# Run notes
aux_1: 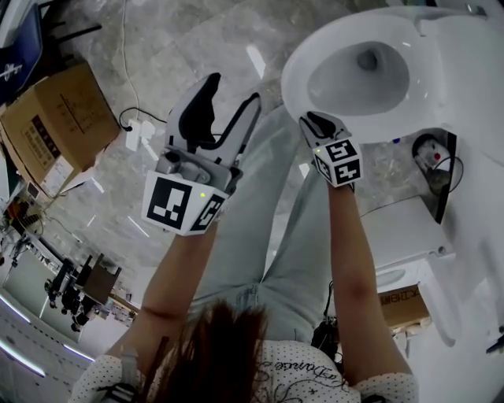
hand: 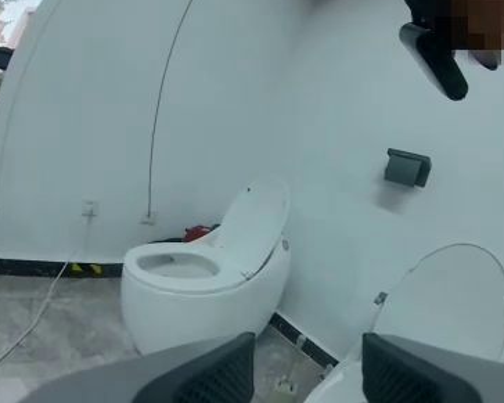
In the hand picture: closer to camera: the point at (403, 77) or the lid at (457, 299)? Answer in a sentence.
That would be the lid at (457, 299).
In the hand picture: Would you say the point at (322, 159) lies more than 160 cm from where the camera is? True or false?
False.
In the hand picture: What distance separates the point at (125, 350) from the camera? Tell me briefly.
Roughly 69.9 cm.
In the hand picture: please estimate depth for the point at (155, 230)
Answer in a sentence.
Its depth is about 129.3 cm.
